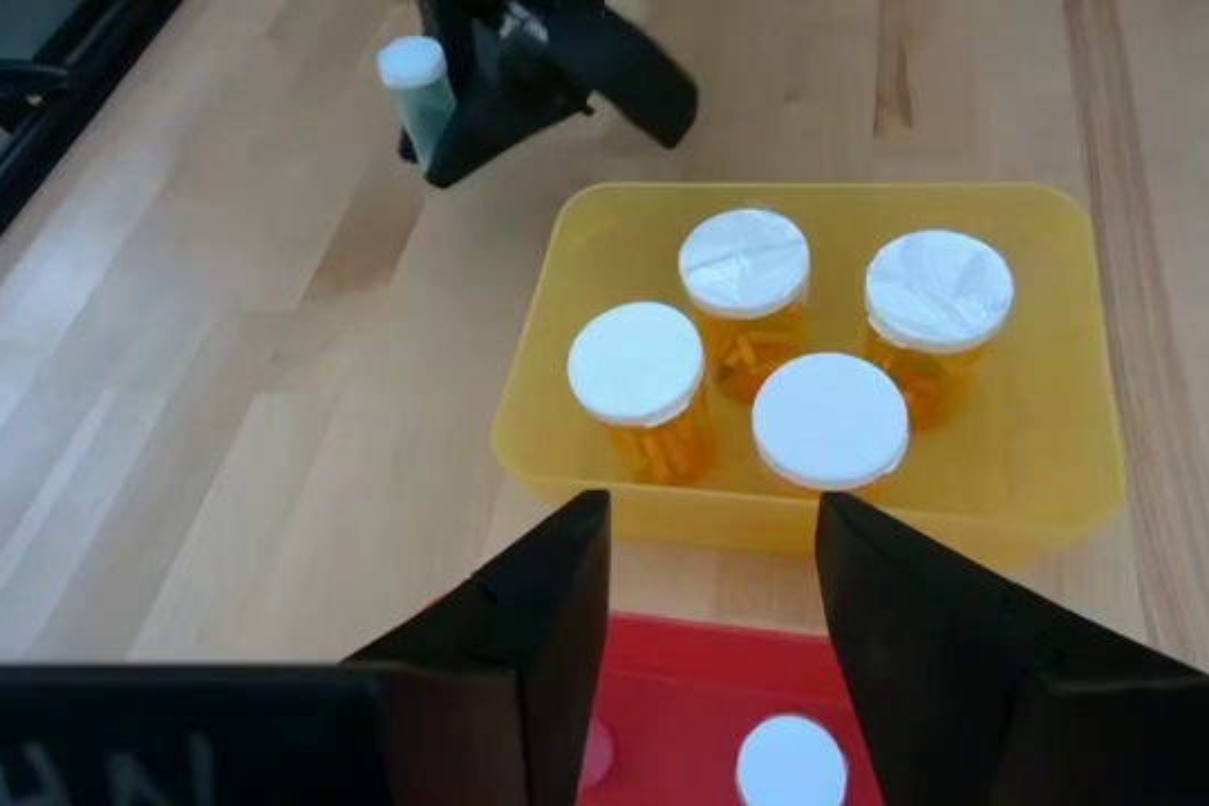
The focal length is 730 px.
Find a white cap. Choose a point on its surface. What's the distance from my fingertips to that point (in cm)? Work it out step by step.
Where the fingertips would meet: at (714, 538), depth: about 11.0 cm
White cap: at (941, 278), depth: about 23.4 cm
Ahead = object depth - fingertip depth = 23.4 - 11.0 = 12.4 cm
Right of the fingertips: about 8.6 cm
Down from the fingertips: about -6.2 cm
Distance = sqrt(ahead^2 + right^2 + down^2) = sqrt(12.4^2 + 8.6^2 + (-6.2)^2) = 16.3 cm
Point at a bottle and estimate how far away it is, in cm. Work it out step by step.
Position in the image: (413, 57)
Opposite edges: (396, 109), (449, 85)
Size in pixels = sqrt((449 - 396)^2 + (109 - 85)^2) = 58 px
True size: about 2.5 cm
Distance = focal length * true size / size in pixels = 730 * 2.5 / 58 = 31.5 cm
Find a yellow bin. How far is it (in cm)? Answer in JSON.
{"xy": [1006, 484], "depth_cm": 26.6}
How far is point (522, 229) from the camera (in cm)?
37.7
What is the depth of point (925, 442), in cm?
28.0
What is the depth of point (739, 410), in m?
0.300
